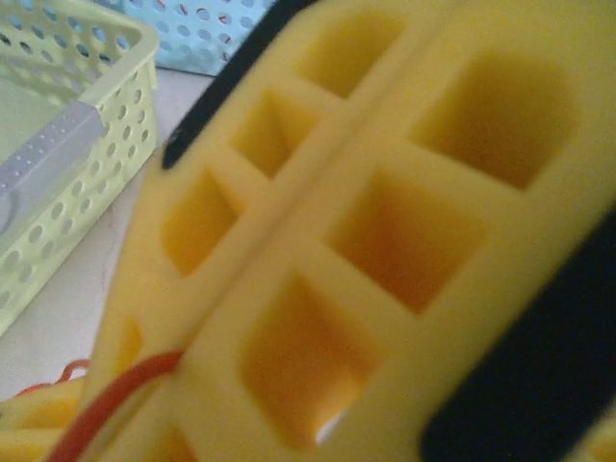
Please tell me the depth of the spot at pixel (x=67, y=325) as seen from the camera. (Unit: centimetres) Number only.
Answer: 19.1
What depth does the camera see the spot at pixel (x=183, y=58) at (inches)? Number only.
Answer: 11.4
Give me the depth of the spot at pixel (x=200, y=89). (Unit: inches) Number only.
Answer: 11.6
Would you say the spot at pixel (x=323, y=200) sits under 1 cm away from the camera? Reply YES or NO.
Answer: NO.
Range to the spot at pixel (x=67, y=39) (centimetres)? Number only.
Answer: 21.5
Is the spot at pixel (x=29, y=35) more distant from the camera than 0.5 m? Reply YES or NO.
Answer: NO.
